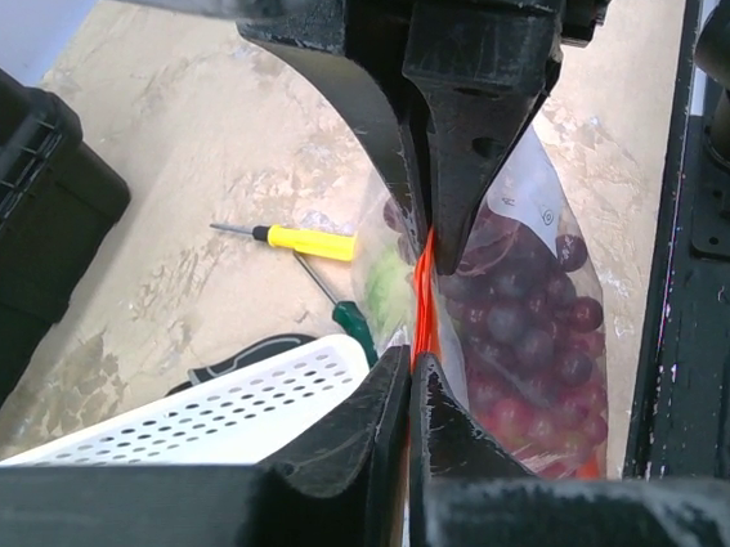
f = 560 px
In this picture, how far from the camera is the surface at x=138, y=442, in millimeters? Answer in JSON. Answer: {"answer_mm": 394}
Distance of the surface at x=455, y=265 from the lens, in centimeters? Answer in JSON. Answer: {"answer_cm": 18.5}
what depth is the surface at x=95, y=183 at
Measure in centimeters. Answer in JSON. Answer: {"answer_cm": 52.9}
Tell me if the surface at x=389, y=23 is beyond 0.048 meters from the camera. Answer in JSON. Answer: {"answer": true}
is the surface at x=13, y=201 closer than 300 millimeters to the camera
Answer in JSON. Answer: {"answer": false}
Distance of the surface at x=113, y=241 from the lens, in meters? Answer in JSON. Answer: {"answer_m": 0.554}
